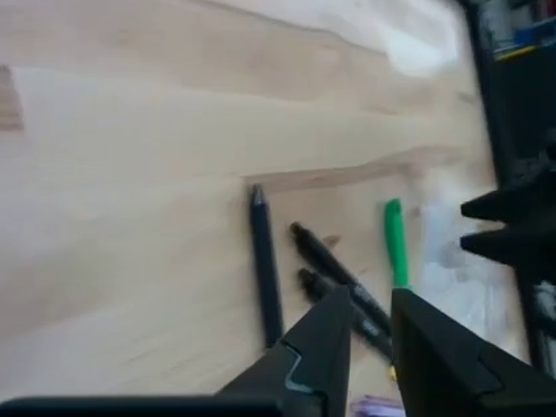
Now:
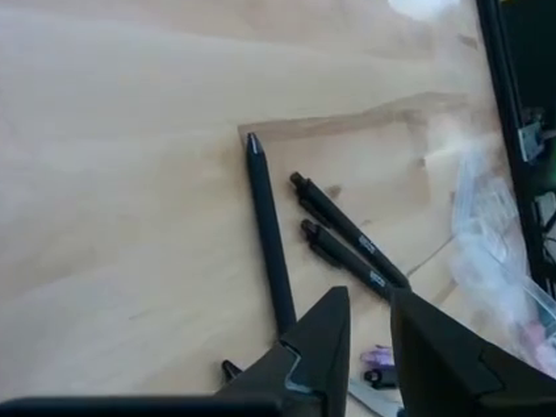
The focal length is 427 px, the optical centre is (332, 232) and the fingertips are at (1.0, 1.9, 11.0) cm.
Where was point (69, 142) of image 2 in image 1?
[85, 191]
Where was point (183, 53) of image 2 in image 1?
[196, 109]
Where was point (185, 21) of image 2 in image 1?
[201, 80]
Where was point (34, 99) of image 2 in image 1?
[58, 150]
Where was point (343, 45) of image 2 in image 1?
[346, 101]
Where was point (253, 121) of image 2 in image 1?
[256, 173]
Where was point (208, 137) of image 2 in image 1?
[214, 188]
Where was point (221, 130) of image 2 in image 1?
[226, 182]
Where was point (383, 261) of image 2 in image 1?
[377, 310]
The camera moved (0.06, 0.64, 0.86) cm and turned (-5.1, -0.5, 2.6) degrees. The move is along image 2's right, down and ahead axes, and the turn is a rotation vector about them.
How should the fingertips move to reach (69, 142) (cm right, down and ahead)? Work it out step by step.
Same point in image 1: (85, 191)
Lens distortion: small
With the camera's turn undone = (85, 191) rotated by (5.1, 0.5, -2.6) degrees = (85, 164)
Disparity in y = 164 - 142 = 22 px
Pixels from centre = 164 - 232 = -68 px
Depth = (focal length * move down - pixels from centre * move ahead) / disparity = (427 * 0.64 - (-68) * 0.86) / 22 = (273.28 - (-58.48)) / 22 = 331.76 / 22 = 15.1 cm
Right of the camera = (x - centre x) * depth / focal length = (69 - 332) * 15.1 / 427 = -9.3 cm
Down from the camera = (y - centre y) * depth / focal length = (142 - 232) * 15.1 / 427 = -3.2 cm
From the fingertips = (right, down, depth) - fingertips = (-9.3, -3.2, 15.1) - (1.0, 1.9, 11.0) = (-10.3, -5.1, 4.1) cm
If I closed now, would that point be between the fingertips? no
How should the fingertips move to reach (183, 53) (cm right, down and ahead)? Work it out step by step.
Same point in image 1: (196, 109)
Lens distortion: small
With the camera's turn undone = (196, 109) rotated by (5.1, 0.5, -2.6) degrees = (190, 74)
Disparity in y = 74 - 53 = 21 px
Pixels from centre = 74 - 232 = -158 px
Depth = (focal length * move down - pixels from centre * move ahead) / disparity = (427 * 0.64 - (-158) * 0.86) / 21 = (273.28 - (-135.88)) / 21 = 409.16 / 21 = 19.5 cm
Right of the camera = (x - centre x) * depth / focal length = (183 - 332) * 19.5 / 427 = -6.8 cm
Down from the camera = (y - centre y) * depth / focal length = (53 - 232) * 19.5 / 427 = -8.2 cm
From the fingertips = (right, down, depth) - fingertips = (-6.8, -8.2, 19.5) - (1.0, 1.9, 11.0) = (-7.8, -10.1, 8.5) cm
If I closed now, would that point be between the fingertips? no
